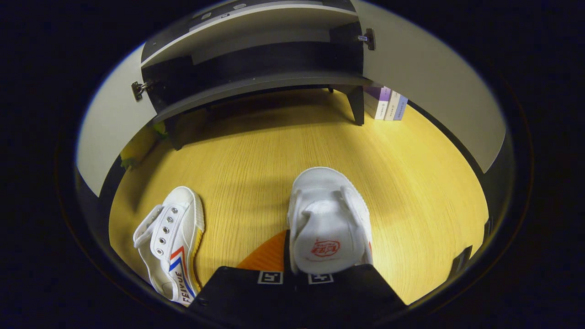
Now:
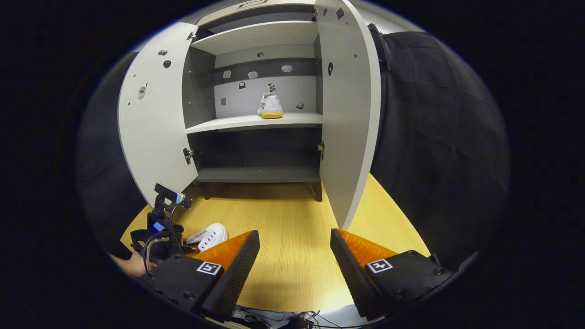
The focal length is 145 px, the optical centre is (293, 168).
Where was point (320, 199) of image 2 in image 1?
[360, 122]
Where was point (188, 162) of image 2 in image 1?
[138, 99]
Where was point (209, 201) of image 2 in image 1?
[181, 152]
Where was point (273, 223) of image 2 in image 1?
[288, 164]
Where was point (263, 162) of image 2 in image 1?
[257, 72]
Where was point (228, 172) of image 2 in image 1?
[200, 93]
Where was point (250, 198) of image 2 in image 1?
[241, 132]
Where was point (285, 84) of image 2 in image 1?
out of view
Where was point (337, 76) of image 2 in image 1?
out of view
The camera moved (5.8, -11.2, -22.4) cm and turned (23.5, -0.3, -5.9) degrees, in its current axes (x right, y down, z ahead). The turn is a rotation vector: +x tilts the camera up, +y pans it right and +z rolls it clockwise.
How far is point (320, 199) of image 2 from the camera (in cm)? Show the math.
Match in image 1: (360, 122)
Lens distortion: too large to triangulate
Depth ≈ 53.7 cm
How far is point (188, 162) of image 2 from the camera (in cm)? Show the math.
Match in image 1: (138, 99)
Lens distortion: too large to triangulate
Depth ≈ 41.3 cm
